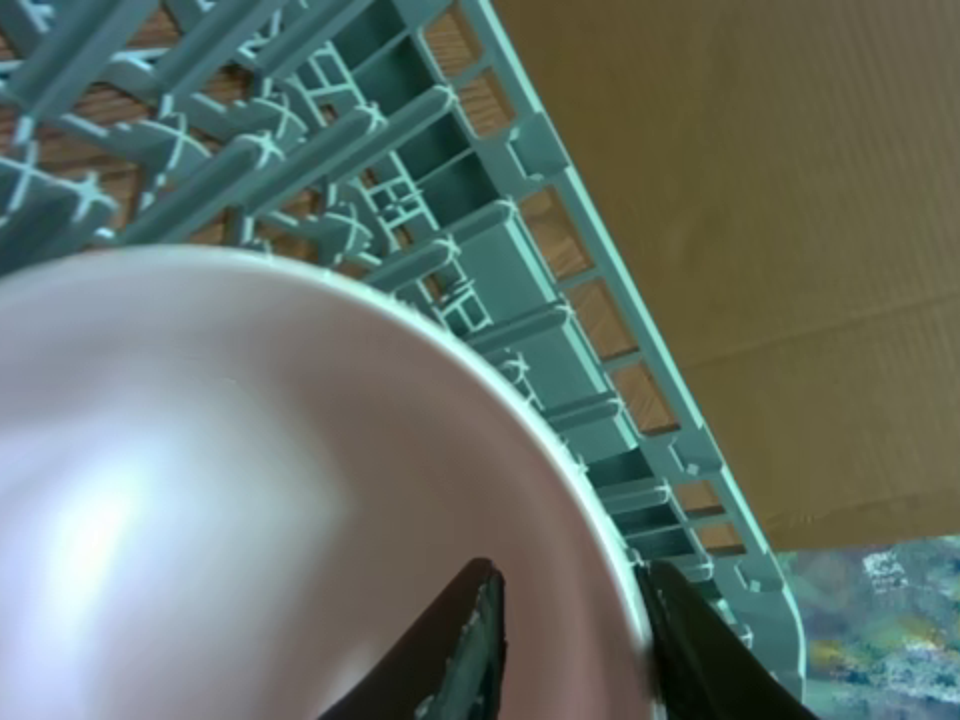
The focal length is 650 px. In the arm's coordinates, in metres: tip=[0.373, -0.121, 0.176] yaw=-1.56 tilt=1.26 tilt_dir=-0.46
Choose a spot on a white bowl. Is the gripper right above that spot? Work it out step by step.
White bowl: pixel (239, 457)
Going straight down, the gripper lands at: (307, 636)
Gap right in the image ≈ -0.025 m
Gap up in the image ≈ 0.028 m
Image right, in the arm's axes = (cos(yaw), sin(yaw)) = (cos(-1.56), sin(-1.56)) = (0.011, -1.000)
Image up, in the arm's axes = (-sin(yaw), cos(yaw)) = (1.000, 0.011)
Move = gap right × image right + gap up × image up = -0.025 × (0.011, -1.000) + 0.028 × (1.000, 0.011) = (0.028, 0.025) m
Target = tip + move = (0.373, -0.121) + (0.028, 0.025) = (0.401, -0.096) m
Distance to move = √(0.028² + 0.025²) = 0.038 m
Lined up (within 0.02 m)? 0.038 ≥ 0.02, so no
